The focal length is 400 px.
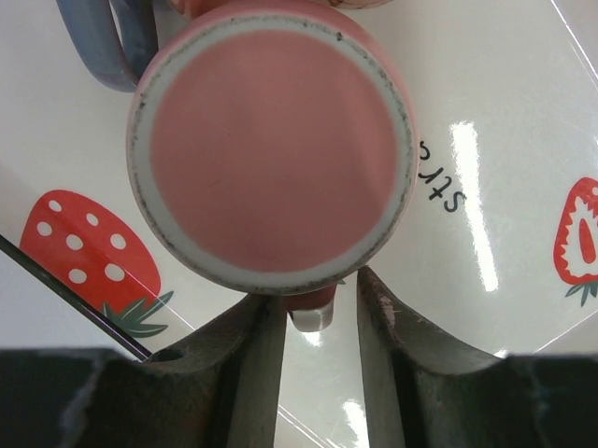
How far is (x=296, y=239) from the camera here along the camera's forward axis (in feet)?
0.307

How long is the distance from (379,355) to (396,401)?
1.6 centimetres

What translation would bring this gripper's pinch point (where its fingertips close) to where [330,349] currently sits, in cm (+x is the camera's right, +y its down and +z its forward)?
(0.9, 4.7, 6.3)

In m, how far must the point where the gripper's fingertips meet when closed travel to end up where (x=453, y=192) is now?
0.083

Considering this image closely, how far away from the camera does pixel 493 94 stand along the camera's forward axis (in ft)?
0.570

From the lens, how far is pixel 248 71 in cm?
8.5

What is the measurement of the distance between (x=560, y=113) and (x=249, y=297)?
0.164m

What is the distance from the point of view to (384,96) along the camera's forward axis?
0.279ft

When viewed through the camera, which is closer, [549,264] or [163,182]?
[163,182]

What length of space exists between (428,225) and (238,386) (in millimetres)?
151

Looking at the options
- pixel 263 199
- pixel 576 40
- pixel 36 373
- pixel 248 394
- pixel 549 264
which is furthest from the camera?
pixel 549 264

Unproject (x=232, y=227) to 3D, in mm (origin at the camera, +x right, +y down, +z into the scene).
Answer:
(-15, 1, 94)

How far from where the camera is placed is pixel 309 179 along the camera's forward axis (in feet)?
0.296

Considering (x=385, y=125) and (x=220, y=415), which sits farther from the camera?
(x=385, y=125)

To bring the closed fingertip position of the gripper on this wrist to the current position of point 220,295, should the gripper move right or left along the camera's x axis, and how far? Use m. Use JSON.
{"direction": "left", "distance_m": 0.046}

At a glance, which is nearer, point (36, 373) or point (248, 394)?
point (36, 373)

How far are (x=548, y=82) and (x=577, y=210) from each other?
0.214 ft

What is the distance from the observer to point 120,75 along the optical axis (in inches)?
4.91

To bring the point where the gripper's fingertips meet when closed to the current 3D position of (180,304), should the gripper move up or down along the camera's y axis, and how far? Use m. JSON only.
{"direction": "down", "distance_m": 0.021}

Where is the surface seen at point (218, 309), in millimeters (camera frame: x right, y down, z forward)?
(-40, 43, 205)

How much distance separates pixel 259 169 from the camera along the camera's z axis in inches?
3.55

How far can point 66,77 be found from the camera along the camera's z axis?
0.559 ft

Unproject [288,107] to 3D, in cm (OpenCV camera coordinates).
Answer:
(-0.2, -2.5, 8.7)

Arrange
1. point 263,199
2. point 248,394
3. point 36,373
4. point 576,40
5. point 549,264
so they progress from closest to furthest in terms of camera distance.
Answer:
point 36,373, point 248,394, point 263,199, point 576,40, point 549,264

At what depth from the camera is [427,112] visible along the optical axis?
0.578 feet

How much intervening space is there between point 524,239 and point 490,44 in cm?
9.5
